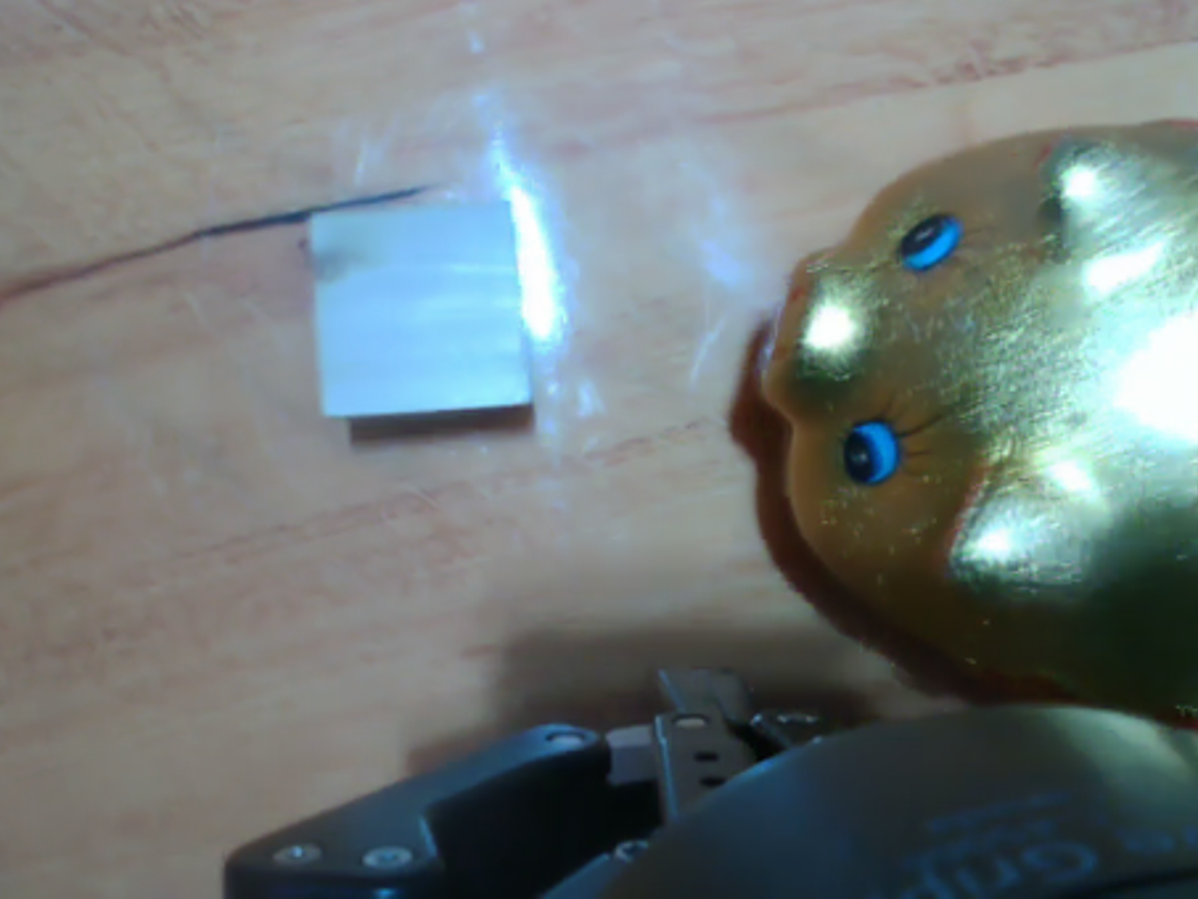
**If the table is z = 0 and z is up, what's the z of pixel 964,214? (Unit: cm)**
8.4 cm

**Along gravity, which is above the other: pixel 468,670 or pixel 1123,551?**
pixel 1123,551

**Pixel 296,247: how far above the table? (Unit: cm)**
0.0 cm

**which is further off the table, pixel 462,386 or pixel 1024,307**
pixel 1024,307

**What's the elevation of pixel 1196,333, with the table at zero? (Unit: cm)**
11.6 cm

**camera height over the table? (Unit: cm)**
33.0 cm

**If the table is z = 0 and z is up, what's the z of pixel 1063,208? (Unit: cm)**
10.9 cm

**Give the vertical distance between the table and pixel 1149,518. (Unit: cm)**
11.5 cm

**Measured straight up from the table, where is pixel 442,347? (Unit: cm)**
4.9 cm

